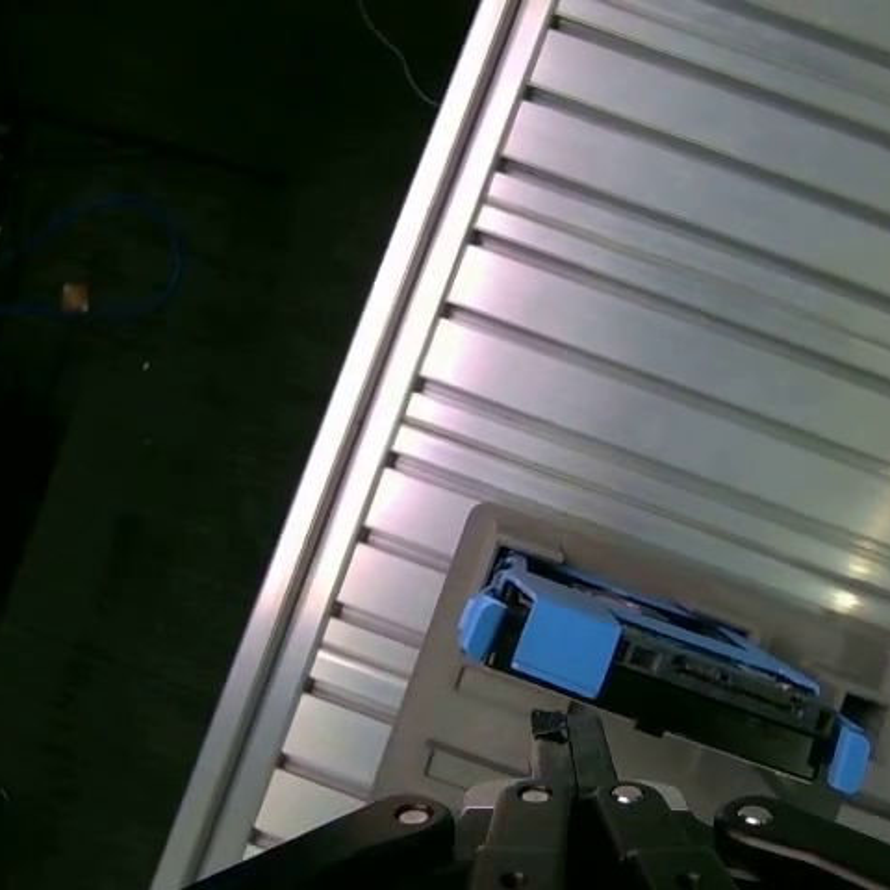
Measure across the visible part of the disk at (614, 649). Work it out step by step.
Physical span ≈ 11.5 cm
Opposite edges: (473, 597), (868, 742)
Span in the image = √((868 - 473)² + (742 - 597)²) = 421 px
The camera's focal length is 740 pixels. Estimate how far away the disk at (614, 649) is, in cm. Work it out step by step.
Distance from the camera = focal length × physical span / span in the image = 740 × 11.5 / 421 = 20.2 cm
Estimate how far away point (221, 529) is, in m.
1.17
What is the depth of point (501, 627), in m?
0.20
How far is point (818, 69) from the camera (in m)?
0.37
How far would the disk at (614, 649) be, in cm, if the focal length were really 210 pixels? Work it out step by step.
Distance from the camera = focal length × physical span / span in the image = 210 × 11.5 / 421 = 5.7 cm
